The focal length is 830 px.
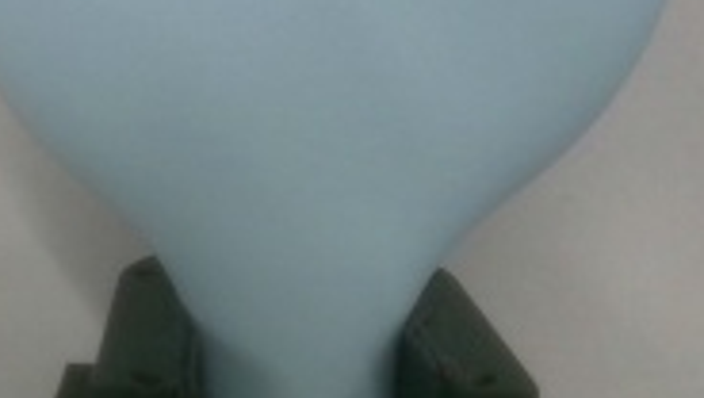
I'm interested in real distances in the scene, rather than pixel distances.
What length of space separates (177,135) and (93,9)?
0.01 meters

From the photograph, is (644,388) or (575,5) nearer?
(575,5)

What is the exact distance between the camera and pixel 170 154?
0.07 metres

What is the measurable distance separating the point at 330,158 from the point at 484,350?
0.02 m

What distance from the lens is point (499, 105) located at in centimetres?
7.9

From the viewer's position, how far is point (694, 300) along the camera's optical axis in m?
0.14

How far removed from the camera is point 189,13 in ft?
0.22

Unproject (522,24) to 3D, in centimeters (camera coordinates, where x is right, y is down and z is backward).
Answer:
(1.4, -1.5, -7.7)

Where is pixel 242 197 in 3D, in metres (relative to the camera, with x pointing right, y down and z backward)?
(-0.010, 0.000, -0.074)

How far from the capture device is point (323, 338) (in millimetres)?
80

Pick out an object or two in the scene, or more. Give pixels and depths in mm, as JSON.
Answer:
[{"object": "hairbrush", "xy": [315, 32], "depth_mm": 71}]

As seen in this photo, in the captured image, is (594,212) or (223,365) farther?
(594,212)

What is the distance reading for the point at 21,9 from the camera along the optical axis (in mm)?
67

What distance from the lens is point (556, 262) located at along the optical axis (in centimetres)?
13.4

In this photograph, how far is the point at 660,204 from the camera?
137 millimetres

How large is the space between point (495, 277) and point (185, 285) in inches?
2.56
